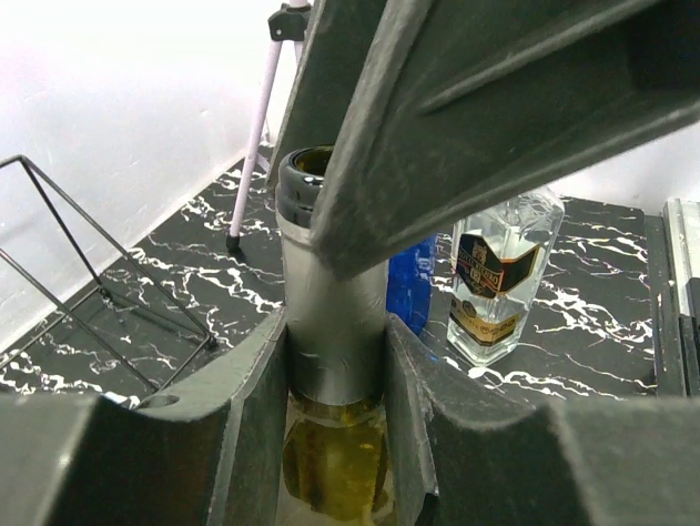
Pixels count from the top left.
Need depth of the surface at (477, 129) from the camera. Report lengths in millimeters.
84 mm
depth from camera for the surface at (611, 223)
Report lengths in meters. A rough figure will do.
0.65 m
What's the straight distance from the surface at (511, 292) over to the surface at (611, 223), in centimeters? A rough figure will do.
36 cm
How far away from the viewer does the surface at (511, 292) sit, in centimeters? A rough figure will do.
39 cm
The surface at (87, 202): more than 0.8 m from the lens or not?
No
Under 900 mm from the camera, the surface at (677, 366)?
Yes
